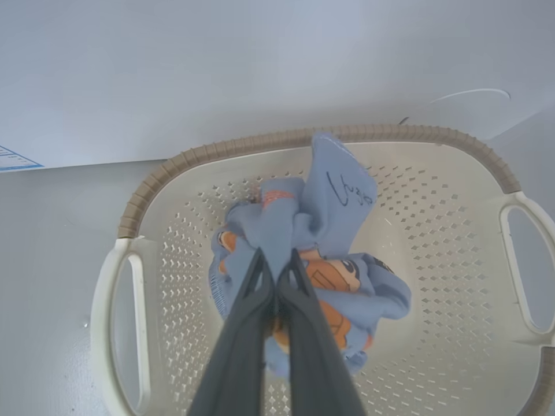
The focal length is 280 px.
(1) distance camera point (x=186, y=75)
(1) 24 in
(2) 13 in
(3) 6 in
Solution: (3)
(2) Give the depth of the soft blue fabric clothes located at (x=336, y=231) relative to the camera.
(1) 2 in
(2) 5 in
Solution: (2)
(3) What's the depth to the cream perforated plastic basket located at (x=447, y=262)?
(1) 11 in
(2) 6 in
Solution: (1)
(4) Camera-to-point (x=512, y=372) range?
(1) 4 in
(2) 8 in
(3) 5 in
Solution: (2)
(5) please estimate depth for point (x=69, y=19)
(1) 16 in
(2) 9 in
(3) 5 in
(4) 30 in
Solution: (3)
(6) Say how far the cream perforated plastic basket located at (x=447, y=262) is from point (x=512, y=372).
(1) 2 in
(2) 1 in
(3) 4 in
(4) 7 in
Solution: (3)
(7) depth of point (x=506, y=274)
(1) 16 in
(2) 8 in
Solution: (2)
